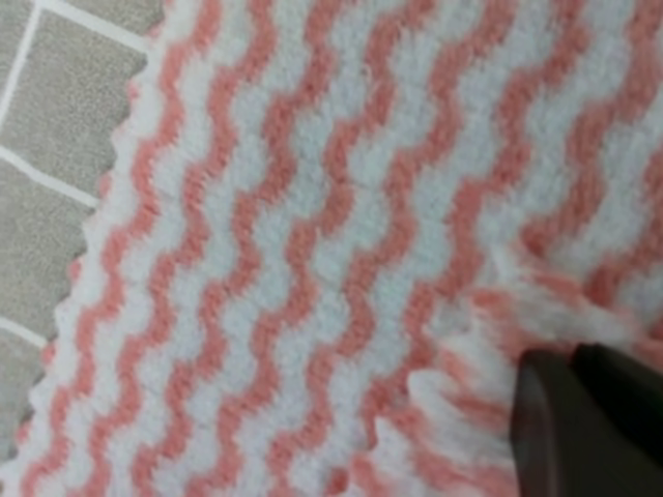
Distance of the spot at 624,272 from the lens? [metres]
It's about 0.117 metres away.
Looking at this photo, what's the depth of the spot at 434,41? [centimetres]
Its depth is about 12.5 centimetres.
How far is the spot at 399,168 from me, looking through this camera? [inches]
About 5.1 inches.
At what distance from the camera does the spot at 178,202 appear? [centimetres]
I'd say 14.5 centimetres.
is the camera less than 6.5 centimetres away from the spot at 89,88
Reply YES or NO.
NO.
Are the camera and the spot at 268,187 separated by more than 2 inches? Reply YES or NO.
YES.
